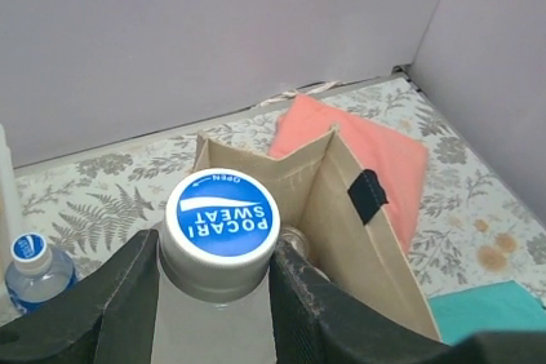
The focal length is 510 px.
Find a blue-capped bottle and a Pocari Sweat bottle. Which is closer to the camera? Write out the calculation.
Blue-capped bottle: pixel (40, 273), depth ≈ 42.9 cm
Pocari Sweat bottle: pixel (213, 354), depth ≈ 17.3 cm
Depths: 17.3 < 42.9
Closer: Pocari Sweat bottle
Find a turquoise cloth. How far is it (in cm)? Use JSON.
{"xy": [502, 305], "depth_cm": 60.3}
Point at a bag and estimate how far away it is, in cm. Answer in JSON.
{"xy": [331, 198], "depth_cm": 47.4}
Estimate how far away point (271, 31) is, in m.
0.761
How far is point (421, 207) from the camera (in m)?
0.736
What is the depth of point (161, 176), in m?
0.741
